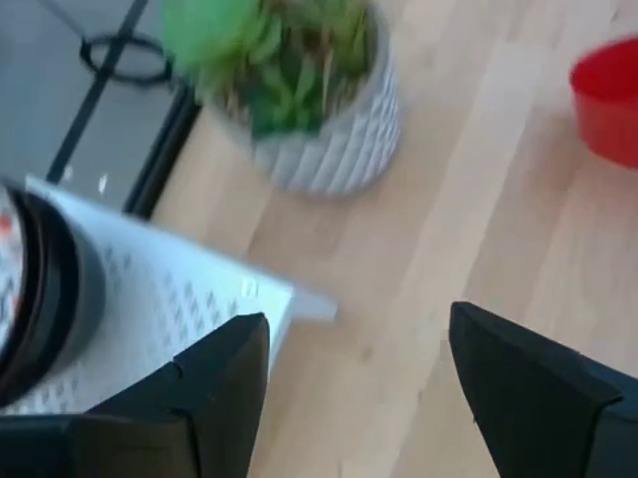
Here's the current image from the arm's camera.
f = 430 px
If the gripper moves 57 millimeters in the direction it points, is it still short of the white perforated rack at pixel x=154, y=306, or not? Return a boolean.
True
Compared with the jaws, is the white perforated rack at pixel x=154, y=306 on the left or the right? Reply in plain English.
My answer: left.
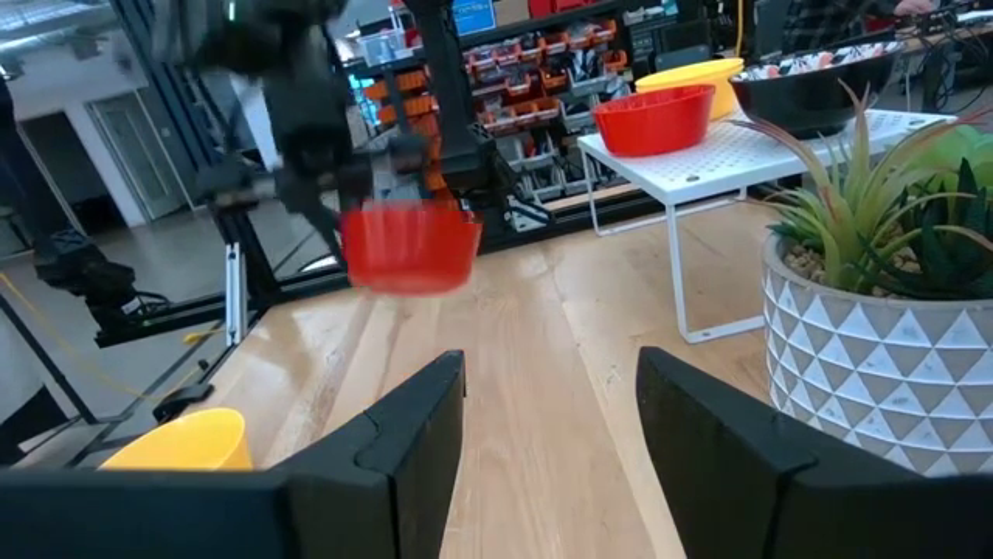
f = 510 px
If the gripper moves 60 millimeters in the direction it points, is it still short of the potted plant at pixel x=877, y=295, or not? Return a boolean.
True
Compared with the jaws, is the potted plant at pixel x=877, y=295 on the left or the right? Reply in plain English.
My answer: right.
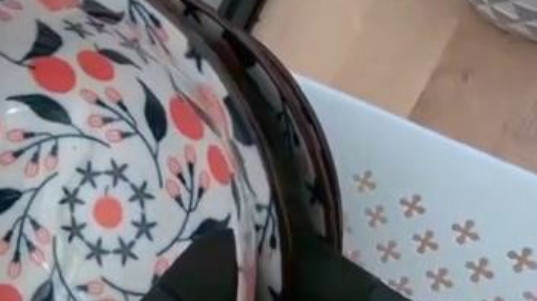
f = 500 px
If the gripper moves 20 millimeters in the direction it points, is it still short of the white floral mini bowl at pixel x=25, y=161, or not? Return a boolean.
True
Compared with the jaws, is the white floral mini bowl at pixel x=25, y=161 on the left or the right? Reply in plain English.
My answer: left.
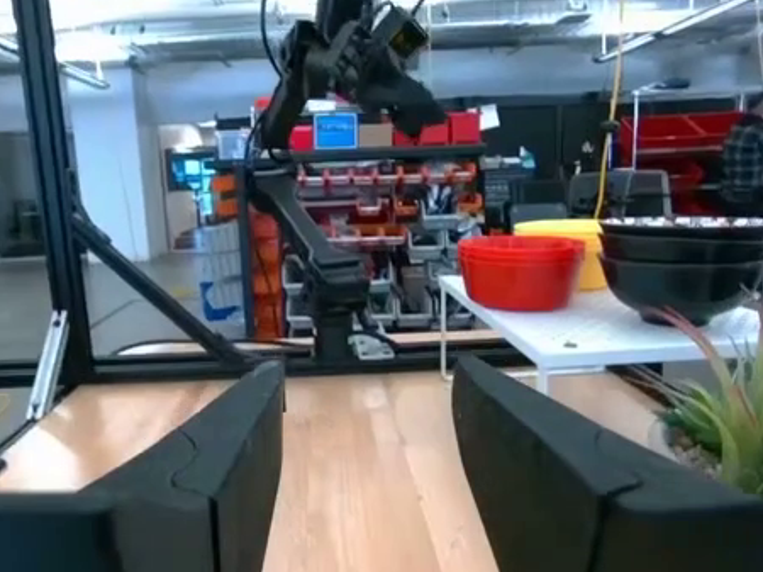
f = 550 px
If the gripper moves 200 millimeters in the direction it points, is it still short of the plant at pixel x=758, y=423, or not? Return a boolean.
False
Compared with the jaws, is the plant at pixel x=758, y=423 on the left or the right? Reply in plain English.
My answer: right.
